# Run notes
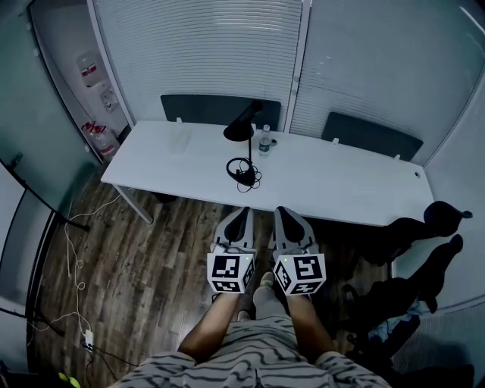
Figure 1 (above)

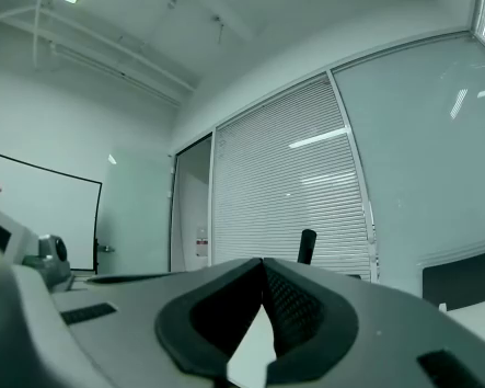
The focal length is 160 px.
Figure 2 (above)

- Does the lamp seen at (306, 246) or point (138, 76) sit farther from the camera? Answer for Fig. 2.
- Point (138, 76).
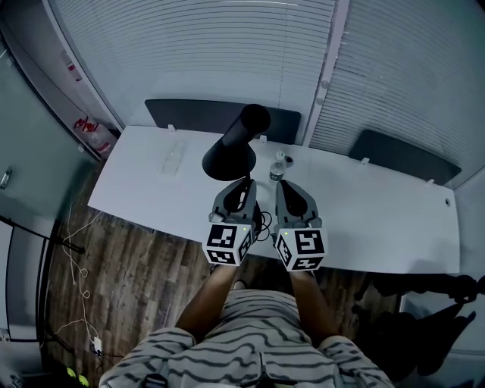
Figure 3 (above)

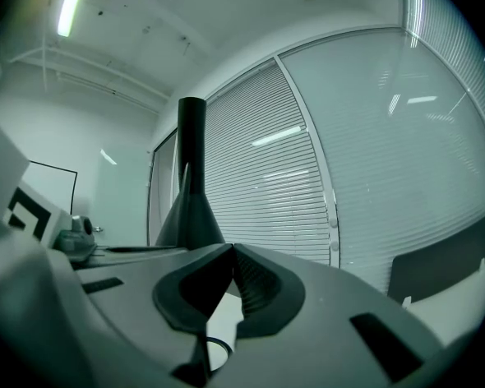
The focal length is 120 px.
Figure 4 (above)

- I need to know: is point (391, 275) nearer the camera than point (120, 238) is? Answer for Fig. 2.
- Yep.
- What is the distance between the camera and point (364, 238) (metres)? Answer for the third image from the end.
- 0.703 m.
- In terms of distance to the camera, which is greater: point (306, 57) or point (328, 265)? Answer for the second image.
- Point (306, 57).
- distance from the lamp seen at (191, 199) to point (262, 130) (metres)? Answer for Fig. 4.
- 0.651 m.
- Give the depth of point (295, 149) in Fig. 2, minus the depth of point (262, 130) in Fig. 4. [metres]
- 0.390 m.
